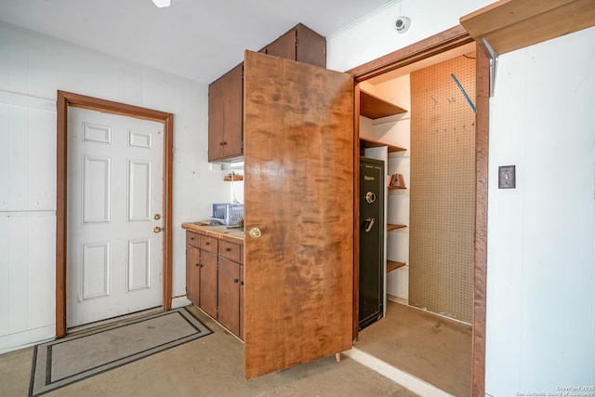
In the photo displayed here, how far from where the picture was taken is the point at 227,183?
3.36 metres

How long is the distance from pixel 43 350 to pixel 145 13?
8.80 ft

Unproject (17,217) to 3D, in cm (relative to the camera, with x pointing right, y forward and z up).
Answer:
(-222, 212, -15)

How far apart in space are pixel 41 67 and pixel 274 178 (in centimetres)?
224

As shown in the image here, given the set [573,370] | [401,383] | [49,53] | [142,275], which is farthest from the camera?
[142,275]

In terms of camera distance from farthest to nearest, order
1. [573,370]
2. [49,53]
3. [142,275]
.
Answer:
[142,275] > [49,53] > [573,370]

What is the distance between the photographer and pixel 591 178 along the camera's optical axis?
113cm

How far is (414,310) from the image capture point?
278cm

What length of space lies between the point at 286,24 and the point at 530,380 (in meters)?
2.58

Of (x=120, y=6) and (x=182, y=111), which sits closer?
(x=120, y=6)

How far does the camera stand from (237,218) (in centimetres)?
291

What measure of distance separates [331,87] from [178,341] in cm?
239

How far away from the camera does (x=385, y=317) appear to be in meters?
2.61

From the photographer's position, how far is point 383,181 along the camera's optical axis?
2.56m

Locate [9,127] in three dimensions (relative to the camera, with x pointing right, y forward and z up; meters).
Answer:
(-2.24, 2.08, 0.55)

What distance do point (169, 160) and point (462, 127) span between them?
2952mm

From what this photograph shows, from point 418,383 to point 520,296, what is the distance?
2.85 ft

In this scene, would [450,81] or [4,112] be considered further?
[450,81]

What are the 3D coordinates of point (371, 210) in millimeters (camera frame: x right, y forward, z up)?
(665, 2412, -109)

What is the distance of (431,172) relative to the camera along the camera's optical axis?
2727 mm

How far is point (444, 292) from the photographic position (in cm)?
262

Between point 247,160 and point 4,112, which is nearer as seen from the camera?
point 247,160

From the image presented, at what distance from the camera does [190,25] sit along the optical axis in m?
2.05
